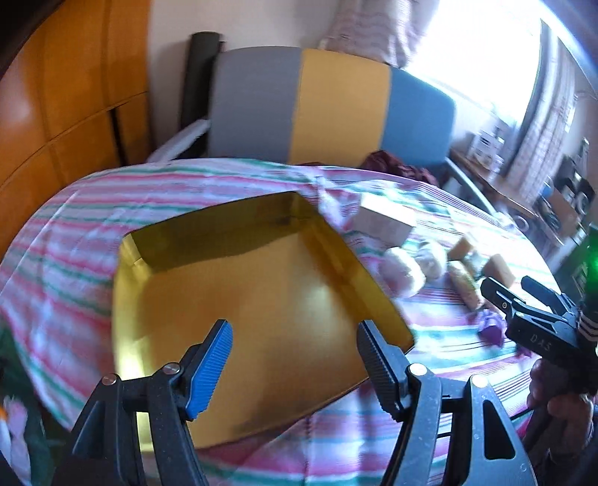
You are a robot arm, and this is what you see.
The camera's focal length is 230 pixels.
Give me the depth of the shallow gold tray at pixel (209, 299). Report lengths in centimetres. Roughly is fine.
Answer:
Close to 27 cm.
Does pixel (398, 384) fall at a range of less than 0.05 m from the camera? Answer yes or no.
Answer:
No
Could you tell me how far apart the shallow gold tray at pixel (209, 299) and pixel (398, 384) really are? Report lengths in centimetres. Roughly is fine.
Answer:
Best guess: 25 cm.
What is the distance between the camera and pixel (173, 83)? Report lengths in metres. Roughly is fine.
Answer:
The camera is 0.88 m from pixel (173, 83).
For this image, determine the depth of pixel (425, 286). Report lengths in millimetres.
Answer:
It's about 318 mm away.
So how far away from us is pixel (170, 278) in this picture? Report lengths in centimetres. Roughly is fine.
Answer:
28 cm from the camera.
